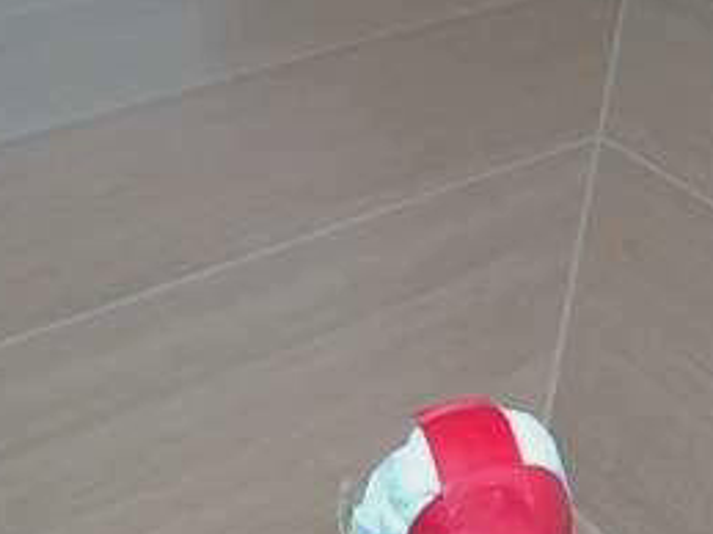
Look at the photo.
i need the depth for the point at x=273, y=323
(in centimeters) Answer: ~34.8 cm
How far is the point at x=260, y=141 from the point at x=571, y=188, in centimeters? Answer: ~12.9 cm
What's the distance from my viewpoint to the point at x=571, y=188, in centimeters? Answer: ~40.7 cm
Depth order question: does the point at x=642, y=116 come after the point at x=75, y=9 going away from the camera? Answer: No
